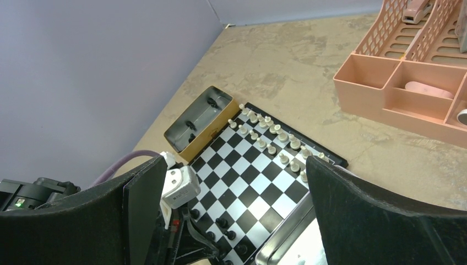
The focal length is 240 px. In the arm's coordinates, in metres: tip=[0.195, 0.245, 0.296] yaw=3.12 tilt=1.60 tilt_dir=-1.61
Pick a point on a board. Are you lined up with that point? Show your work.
Board: at (253, 190)
Going straight down, the gripper lands at: (330, 259)
Error right in the image ≈ -0.106 m
Error up in the image ≈ 0.127 m
Image right, in the arm's axes = (cos(yaw), sin(yaw)) = (cos(3.12), sin(3.12)) = (-1.000, 0.022)
Image up, in the arm's axes = (-sin(yaw), cos(yaw)) = (-0.022, -1.000)
Move = error right × image right + error up × image up = -0.106 × (-1.000, 0.022) + 0.127 × (-0.022, -1.000) = (0.103, -0.129) m
New position = tip + move = (0.195, 0.245) + (0.103, -0.129) = (0.298, 0.116) m
Distance to move = √(0.103² + (-0.129)²) = 0.165 m
Lined up (within 0.02 m)? 0.165 ≥ 0.02, so no
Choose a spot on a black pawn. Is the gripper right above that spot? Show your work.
Black pawn: at (231, 234)
Going straight down, the gripper lands at: (330, 259)
Error right in the image ≈ -0.151 m
Error up in the image ≈ 0.054 m
Image right, in the arm's axes = (cos(yaw), sin(yaw)) = (cos(3.12), sin(3.12)) = (-1.000, 0.022)
Image up, in the arm's axes = (-sin(yaw), cos(yaw)) = (-0.022, -1.000)
Move = error right × image right + error up × image up = -0.151 × (-1.000, 0.022) + 0.054 × (-0.022, -1.000) = (0.150, -0.057) m
New position = tip + move = (0.195, 0.245) + (0.150, -0.057) = (0.345, 0.188) m
Distance to move = √(0.150² + (-0.057)²) = 0.160 m
Lined up (within 0.02 m)? 0.160 ≥ 0.02, so no
